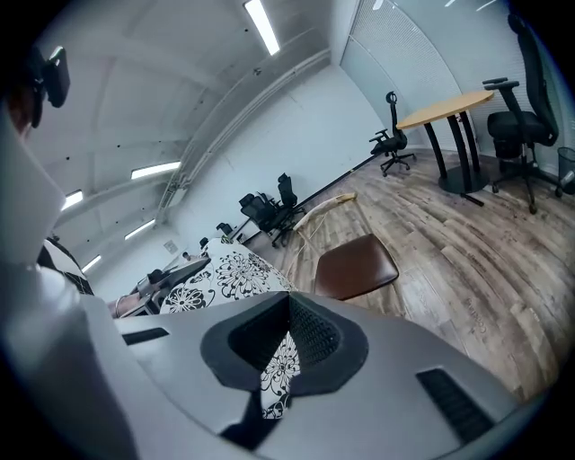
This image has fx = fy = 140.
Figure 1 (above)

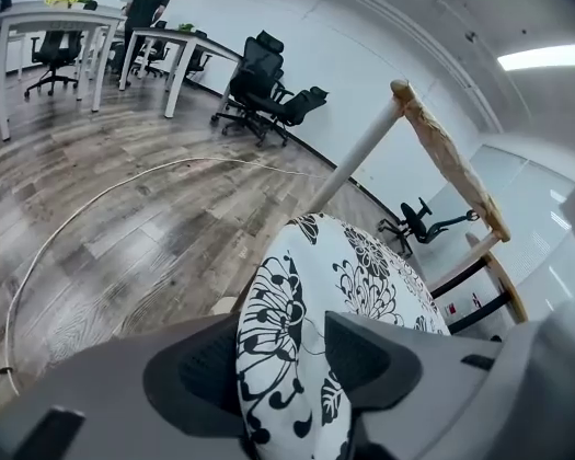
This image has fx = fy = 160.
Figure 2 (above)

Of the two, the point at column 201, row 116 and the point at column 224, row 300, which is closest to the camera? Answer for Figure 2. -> The point at column 224, row 300.
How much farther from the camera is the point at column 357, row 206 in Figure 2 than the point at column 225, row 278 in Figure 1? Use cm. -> 187.1 centimeters.
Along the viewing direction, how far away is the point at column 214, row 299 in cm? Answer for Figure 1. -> 19.8 centimeters.
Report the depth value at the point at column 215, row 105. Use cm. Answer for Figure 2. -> 183.6 centimeters.
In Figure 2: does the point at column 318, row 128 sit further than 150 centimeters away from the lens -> Yes.
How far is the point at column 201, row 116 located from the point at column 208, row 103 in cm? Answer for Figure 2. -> 68.7 centimeters.
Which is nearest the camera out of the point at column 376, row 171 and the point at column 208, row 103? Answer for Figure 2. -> The point at column 208, row 103.
